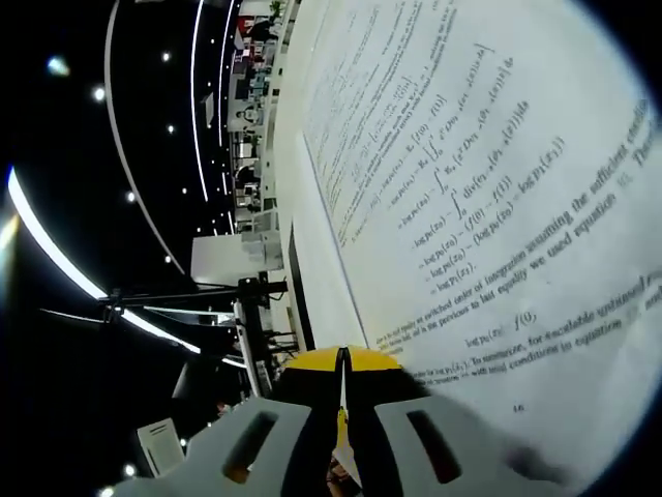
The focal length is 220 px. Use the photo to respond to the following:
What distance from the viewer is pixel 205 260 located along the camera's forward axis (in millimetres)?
4006

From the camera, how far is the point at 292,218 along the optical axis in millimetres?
399

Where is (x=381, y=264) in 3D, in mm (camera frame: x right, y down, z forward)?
(18, 5, 91)

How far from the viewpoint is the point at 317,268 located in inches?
8.53

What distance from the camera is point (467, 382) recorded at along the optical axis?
46 mm

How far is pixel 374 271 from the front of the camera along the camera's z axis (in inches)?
3.78

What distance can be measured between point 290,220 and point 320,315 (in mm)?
251

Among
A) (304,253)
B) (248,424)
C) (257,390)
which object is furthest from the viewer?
(257,390)

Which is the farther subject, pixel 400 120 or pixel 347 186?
pixel 347 186

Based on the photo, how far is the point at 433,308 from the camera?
0.062 meters

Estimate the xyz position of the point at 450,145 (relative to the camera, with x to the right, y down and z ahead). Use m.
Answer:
(0.031, -0.030, 0.050)

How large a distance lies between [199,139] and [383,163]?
5.847 m

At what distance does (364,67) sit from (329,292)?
16.2cm

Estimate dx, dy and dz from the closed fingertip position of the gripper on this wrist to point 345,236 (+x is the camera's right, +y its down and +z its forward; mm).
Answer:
(0, -72, 1)

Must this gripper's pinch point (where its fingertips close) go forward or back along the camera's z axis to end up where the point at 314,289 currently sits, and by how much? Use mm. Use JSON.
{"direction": "forward", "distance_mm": 111}

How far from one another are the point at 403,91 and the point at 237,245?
472.2 centimetres

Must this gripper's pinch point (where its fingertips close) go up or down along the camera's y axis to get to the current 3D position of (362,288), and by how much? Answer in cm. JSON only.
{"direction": "up", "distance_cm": 4.4}

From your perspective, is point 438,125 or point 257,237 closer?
point 438,125

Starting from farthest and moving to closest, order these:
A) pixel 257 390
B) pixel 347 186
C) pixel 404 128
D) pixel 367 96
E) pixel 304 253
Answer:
pixel 257 390 > pixel 304 253 > pixel 347 186 > pixel 367 96 > pixel 404 128

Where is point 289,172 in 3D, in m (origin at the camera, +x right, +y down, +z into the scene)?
(-0.103, -0.165, 0.415)

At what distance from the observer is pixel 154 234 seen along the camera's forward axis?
8.588 feet

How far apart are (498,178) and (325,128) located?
0.474 ft

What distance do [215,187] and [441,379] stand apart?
243.78 inches

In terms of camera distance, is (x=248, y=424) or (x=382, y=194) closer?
(x=248, y=424)

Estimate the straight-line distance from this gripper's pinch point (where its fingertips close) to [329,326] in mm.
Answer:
63

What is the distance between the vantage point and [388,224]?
85 millimetres

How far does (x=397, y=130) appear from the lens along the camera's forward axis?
0.235ft
